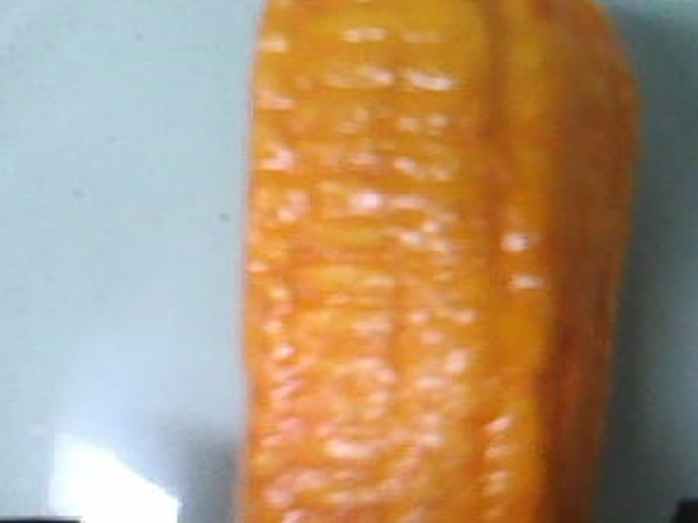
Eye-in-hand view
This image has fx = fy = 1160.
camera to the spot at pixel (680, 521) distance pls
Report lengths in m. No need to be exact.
roughly 0.10 meters
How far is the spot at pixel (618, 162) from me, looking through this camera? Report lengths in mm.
roughly 123 millimeters
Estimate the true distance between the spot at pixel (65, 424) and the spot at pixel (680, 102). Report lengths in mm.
roughly 92 millimeters
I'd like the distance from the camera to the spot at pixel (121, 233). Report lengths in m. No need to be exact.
roughly 0.16 meters
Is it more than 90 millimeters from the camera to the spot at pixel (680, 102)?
yes
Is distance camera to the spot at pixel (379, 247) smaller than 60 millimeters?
no
